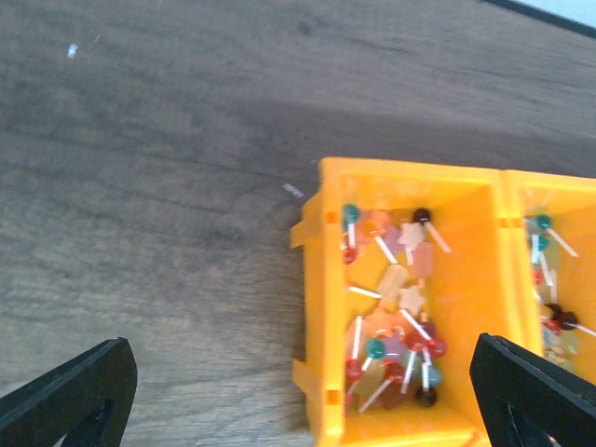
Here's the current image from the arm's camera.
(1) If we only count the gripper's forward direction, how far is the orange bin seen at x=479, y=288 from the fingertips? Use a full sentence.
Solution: In the pointing direction, the distance still to close between the jaws and the orange bin seen at x=479, y=288 is 0.122 metres.
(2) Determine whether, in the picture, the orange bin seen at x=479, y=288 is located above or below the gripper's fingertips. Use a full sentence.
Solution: In the picture, the orange bin seen at x=479, y=288 is above the gripper's fingertips.
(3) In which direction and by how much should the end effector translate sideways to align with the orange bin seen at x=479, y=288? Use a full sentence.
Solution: Lining my fingers up with the orange bin seen at x=479, y=288 takes a sideways move of 0.112 metres right.
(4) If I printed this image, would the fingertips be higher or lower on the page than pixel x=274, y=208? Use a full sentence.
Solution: The fingertips are lower in the image.
